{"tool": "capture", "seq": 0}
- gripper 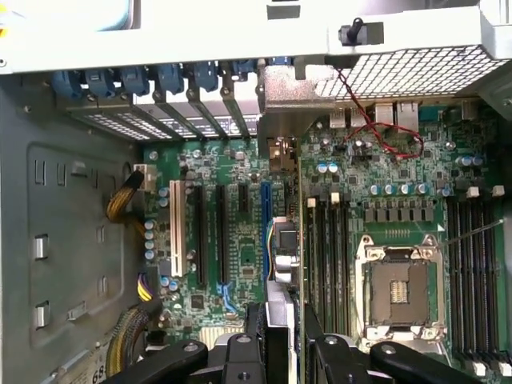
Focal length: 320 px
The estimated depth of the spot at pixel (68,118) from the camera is 203 mm.
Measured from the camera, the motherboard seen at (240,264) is 292 mm away.
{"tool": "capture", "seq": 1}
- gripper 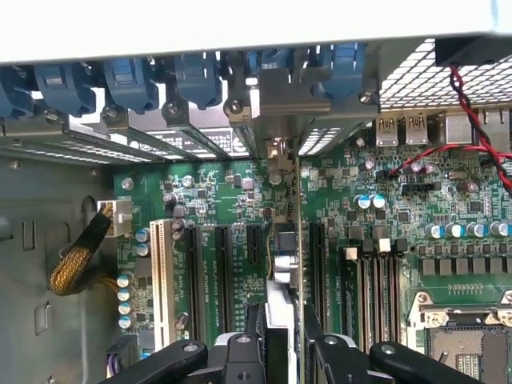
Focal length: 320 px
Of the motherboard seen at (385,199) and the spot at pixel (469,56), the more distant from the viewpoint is the motherboard seen at (385,199).
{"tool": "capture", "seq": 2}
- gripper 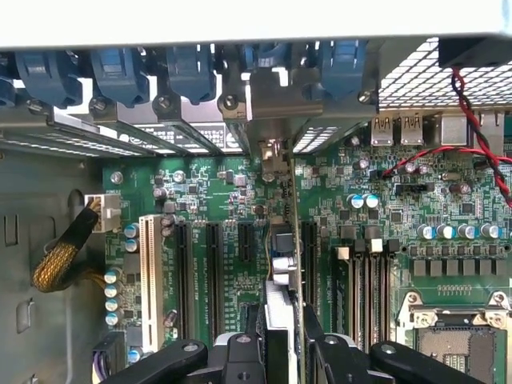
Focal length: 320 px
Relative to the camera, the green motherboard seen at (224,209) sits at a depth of 209 mm.
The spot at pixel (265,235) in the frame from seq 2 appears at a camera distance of 208 mm.
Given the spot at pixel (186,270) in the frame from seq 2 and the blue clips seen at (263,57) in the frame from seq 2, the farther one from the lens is the spot at pixel (186,270) in the frame from seq 2.
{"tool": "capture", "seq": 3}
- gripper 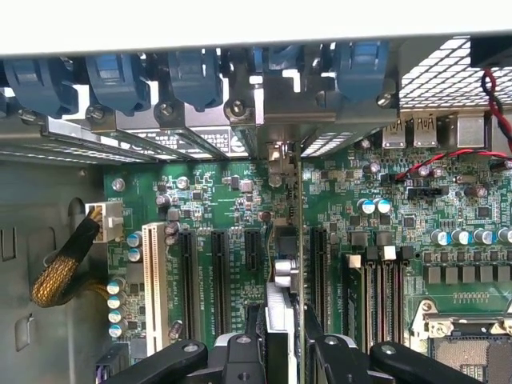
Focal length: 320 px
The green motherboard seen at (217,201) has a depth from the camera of 201 mm.
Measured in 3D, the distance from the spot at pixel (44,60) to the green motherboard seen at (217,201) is 134 mm.
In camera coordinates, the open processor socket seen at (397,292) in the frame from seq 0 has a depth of 279 mm.
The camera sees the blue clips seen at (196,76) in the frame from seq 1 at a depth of 87 mm.
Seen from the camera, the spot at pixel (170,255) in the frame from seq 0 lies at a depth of 296 mm.
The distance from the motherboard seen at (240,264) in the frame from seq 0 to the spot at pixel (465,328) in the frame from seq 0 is 204 mm.
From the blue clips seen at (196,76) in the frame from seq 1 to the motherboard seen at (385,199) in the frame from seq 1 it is 161 mm.
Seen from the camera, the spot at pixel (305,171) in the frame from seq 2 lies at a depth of 207 mm.
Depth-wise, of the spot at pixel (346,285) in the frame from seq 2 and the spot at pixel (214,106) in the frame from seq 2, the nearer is the spot at pixel (214,106) in the frame from seq 2.
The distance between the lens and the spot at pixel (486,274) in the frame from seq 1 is 203 mm.
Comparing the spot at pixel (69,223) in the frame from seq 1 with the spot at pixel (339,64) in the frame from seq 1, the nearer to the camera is the spot at pixel (339,64) in the frame from seq 1.
